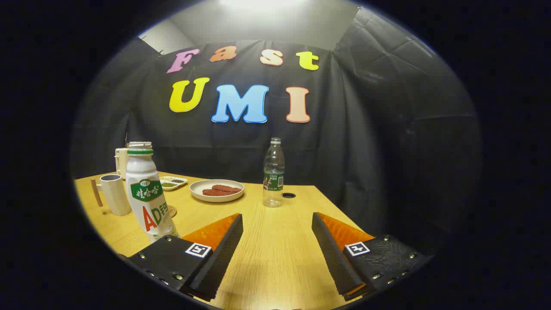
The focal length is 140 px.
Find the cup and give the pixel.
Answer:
[114, 193]

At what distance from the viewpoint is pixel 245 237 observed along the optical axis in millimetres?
233

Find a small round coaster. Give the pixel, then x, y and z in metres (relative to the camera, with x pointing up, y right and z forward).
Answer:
(172, 211), at (-0.153, -0.278, 0.267)

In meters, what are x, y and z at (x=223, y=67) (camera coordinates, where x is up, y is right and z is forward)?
(0.790, -0.411, 0.762)

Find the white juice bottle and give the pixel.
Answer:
(146, 193)

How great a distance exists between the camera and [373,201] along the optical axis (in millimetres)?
608

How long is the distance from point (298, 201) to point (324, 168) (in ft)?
1.55

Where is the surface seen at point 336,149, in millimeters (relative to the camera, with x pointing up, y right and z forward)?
(77, 355, 820)

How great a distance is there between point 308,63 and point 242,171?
1021 millimetres

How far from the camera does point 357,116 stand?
2.419 ft

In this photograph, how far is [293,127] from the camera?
33.17 inches

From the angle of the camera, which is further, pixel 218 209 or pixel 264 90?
pixel 264 90

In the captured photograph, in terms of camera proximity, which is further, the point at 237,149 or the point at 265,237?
the point at 237,149

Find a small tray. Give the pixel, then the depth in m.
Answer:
(173, 182), 0.452 m

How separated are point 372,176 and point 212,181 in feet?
2.58

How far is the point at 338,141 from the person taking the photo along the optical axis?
81.3cm

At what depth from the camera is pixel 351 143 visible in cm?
76.6

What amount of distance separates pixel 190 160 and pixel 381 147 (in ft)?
3.77

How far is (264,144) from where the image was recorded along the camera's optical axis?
32.73 inches

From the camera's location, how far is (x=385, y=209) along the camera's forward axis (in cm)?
53.5

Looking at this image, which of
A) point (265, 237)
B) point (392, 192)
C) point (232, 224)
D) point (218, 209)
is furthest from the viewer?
point (392, 192)

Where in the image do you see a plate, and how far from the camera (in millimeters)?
(216,196), 370 millimeters
